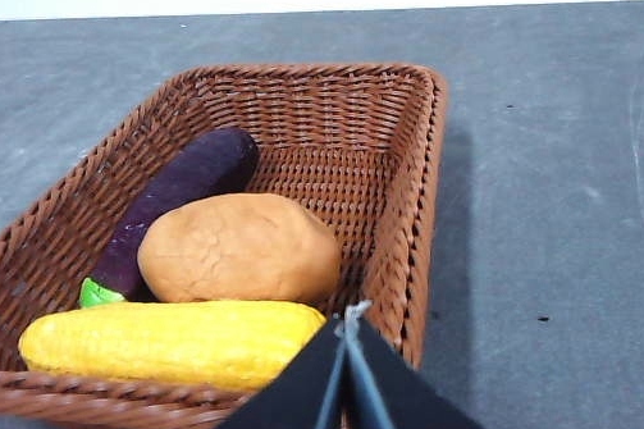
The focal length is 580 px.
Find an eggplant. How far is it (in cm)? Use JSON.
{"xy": [217, 163], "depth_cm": 33.3}
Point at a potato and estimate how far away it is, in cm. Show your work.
Location: (228, 246)
Edges: (140, 247), (340, 248)
Size in pixels = √((340 - 140)² + (248 - 247)²) = 200 px
Actual size ≈ 8.8 cm
Depth = focal length · actual size / size in pixels = 580 · 8.8 / 200 = 25.5 cm
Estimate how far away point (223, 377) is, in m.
0.210
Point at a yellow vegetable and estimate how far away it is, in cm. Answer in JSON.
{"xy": [224, 345], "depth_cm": 21.4}
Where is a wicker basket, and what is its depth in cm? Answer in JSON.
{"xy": [347, 135], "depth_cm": 40.7}
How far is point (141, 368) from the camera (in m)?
0.215
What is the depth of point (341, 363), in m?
0.104
